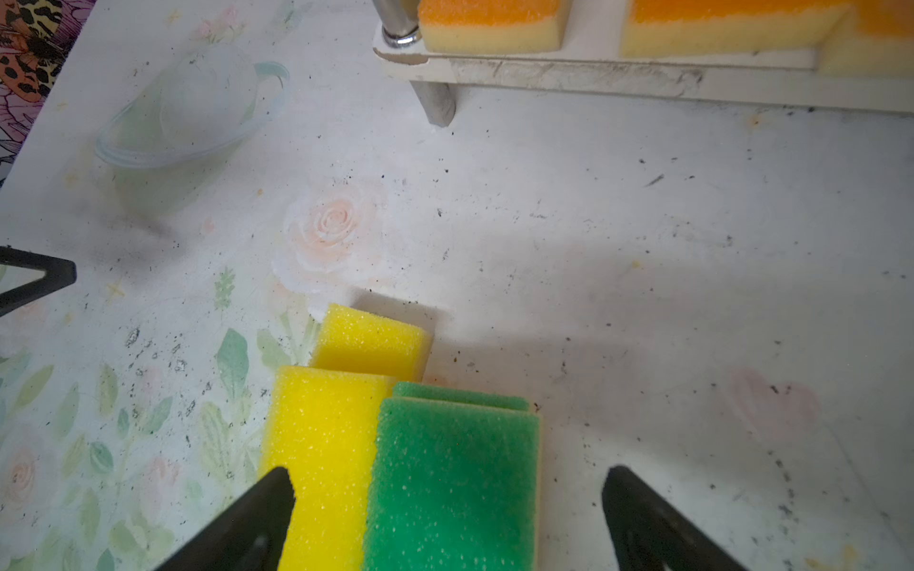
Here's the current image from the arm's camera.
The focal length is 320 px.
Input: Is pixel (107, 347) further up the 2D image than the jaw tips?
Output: Yes.
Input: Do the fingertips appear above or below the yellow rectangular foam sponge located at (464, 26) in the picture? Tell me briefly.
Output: In the picture, the fingertips are below the yellow rectangular foam sponge located at (464, 26).
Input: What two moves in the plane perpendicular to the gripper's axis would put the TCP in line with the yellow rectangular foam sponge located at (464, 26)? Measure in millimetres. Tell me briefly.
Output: Go 6mm right and 127mm up.
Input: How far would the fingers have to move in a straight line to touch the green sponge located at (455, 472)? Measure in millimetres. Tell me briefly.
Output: My estimate: 35mm.
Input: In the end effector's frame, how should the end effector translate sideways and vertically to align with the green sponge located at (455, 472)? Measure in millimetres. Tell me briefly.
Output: It's 2mm right and 27mm down.
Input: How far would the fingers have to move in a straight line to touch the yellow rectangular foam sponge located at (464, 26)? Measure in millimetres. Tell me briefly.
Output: My estimate: 178mm.
